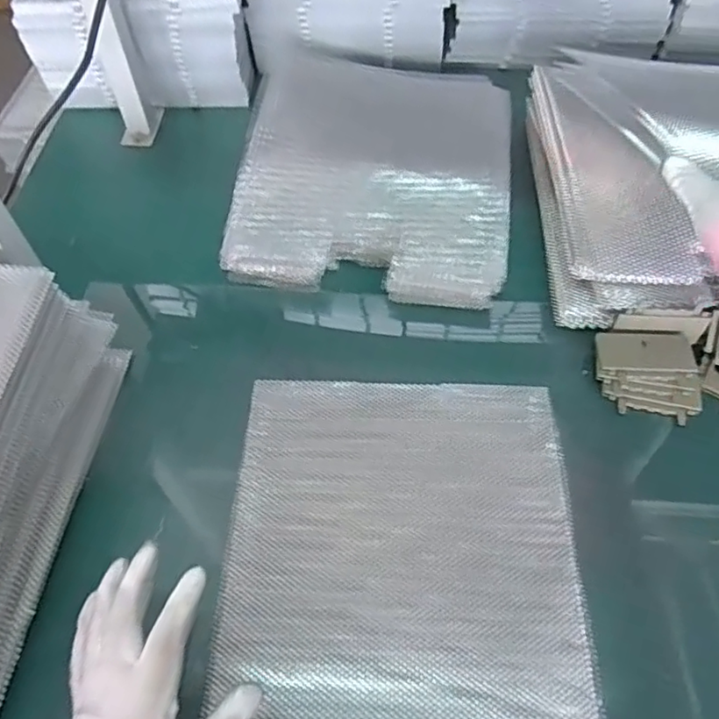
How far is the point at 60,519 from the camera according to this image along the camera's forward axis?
19.37 inches

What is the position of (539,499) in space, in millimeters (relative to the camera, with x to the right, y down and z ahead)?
(150, 116, 512)

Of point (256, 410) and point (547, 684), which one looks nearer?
point (547, 684)

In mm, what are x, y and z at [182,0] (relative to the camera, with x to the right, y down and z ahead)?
(-200, -407, 696)

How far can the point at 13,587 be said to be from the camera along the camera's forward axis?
44.0cm

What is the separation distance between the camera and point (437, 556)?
0.493m

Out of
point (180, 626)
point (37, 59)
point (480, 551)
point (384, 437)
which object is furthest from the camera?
point (37, 59)

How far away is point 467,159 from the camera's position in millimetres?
659

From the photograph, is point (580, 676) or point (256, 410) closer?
point (580, 676)

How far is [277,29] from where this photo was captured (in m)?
0.796

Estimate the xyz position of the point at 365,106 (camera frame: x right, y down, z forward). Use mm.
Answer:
(6, -282, 685)

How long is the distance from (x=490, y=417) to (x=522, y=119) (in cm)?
43.0

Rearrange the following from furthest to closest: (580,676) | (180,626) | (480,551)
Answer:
(480,551) > (580,676) > (180,626)

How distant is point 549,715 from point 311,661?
0.562 ft

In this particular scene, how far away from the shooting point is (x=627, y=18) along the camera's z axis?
795 millimetres

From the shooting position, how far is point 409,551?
493 mm

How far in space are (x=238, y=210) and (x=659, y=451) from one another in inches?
21.96

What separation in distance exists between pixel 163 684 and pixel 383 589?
0.184 m

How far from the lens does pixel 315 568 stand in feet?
1.579

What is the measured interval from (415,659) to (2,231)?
46.3 centimetres

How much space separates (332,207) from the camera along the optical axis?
63.2 centimetres

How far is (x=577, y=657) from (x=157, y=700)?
29.1cm

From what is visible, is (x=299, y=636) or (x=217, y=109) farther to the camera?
(x=217, y=109)
